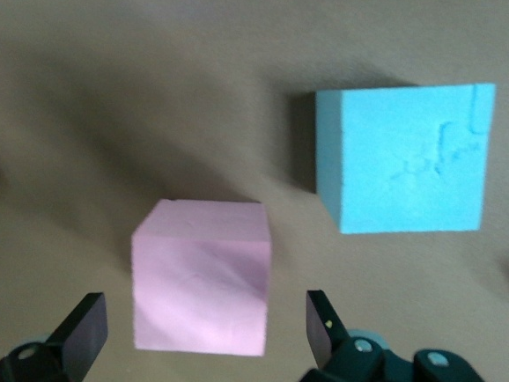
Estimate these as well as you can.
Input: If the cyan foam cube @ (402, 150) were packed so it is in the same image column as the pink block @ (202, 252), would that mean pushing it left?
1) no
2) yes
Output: 2)
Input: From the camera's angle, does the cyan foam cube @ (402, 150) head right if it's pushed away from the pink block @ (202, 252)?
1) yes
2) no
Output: 1)
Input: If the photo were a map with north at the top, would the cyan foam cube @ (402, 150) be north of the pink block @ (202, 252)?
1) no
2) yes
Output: 2)
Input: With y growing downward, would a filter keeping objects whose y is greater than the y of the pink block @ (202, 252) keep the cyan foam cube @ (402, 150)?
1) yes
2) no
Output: 2)
